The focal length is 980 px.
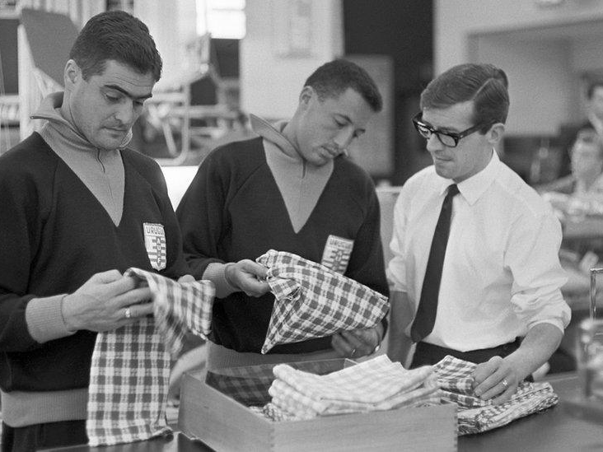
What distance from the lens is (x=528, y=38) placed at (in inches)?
464

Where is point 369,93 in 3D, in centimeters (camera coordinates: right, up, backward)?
(19, 37, -273)

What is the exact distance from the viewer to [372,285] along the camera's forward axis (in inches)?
111

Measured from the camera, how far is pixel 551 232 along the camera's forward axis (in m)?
2.57

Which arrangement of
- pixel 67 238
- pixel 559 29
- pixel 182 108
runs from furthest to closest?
1. pixel 559 29
2. pixel 182 108
3. pixel 67 238

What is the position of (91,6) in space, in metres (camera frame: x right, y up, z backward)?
(-1.07, 1.12, -4.99)

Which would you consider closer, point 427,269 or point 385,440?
point 385,440

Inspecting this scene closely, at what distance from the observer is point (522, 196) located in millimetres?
2654

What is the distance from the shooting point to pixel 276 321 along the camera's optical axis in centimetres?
249

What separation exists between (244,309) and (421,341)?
0.51m

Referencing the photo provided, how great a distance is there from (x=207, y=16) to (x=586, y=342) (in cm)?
621

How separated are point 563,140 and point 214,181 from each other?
305 inches

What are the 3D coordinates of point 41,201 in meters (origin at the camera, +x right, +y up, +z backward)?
(-0.56, 0.05, -2.11)

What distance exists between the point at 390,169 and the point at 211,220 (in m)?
10.3

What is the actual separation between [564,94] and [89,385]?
1098 cm

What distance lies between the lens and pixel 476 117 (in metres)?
2.61

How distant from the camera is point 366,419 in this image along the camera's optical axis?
187 centimetres

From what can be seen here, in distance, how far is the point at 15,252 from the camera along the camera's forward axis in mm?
2057

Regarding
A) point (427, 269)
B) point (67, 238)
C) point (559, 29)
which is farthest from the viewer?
point (559, 29)

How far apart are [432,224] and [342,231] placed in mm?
258

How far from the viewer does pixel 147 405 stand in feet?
7.02

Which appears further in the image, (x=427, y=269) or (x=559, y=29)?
(x=559, y=29)
